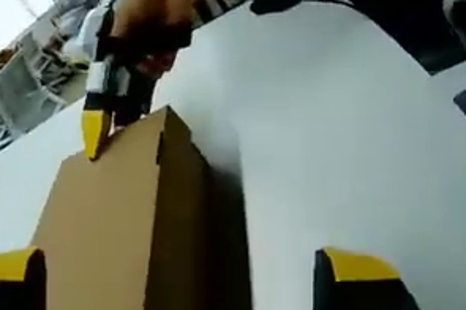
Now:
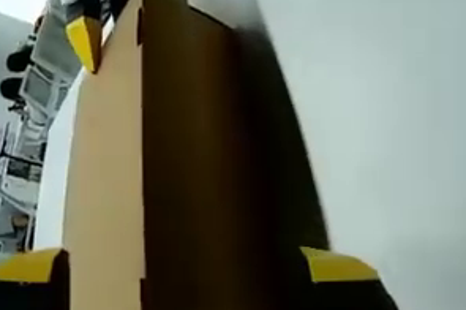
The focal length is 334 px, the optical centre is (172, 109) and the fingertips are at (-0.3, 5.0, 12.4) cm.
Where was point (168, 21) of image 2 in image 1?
[176, 150]
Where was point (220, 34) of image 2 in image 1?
[202, 169]
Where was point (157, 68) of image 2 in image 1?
[165, 186]
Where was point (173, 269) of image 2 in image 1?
out of view
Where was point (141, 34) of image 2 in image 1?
[160, 156]
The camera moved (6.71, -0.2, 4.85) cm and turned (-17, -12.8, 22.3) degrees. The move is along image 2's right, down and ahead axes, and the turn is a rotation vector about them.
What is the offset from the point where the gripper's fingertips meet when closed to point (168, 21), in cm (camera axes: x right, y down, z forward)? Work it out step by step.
Same point in image 1: (176, 150)
Lens distortion: small
Without the rotation = (176, 150) rotated by (17, 12.8, -22.3) degrees = (247, 32)
Shift in x = 247 - 168 = 79 px
Pixels from centre = 247 - 172 = 75 px
Depth = (focal length * move right - pixels from centre * move ahead) / shift = (334 * 6.71 - 75 * 4.85) / 79 = (2241.14 - 363.75) / 79 = 1877.39 / 79 = 23.8 cm
Right of the camera = (x - centre x) * depth / focal length = (168 - 172) * 23.8 / 334 = -0.3 cm
Down from the camera = (y - centre y) * depth / focal length = (21 - 109) * 23.8 / 334 = -6.3 cm
Offset = (right, down, depth) - fingertips = (-0.3, -6.3, 23.8) - (-0.3, 5.0, 12.4) = (0.0, -11.3, 11.4) cm
If I closed now, would that point be between the fingertips? no
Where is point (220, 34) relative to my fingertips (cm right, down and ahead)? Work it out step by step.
Same point in image 1: (202, 169)
Lens distortion: small
Without the rotation = (202, 169) rotated by (17, 12.8, -22.3) degrees = (281, 40)
Shift in x = 281 - 220 = 61 px
Pixels from centre = 281 - 172 = 109 px
Depth = (focal length * move right - pixels from centre * move ahead) / shift = (334 * 6.71 - 109 * 4.85) / 61 = (2241.14 - 528.65) / 61 = 1712.49 / 61 = 28.1 cm
Right of the camera = (x - centre x) * depth / focal length = (220 - 172) * 28.1 / 334 = 4.0 cm
Down from the camera = (y - centre y) * depth / focal length = (34 - 109) * 28.1 / 334 = -6.3 cm
Offset = (right, down, depth) - fingertips = (4.0, -6.3, 28.1) - (-0.3, 5.0, 12.4) = (4.3, -11.3, 15.7) cm
If I closed now, would that point be between the fingertips? no
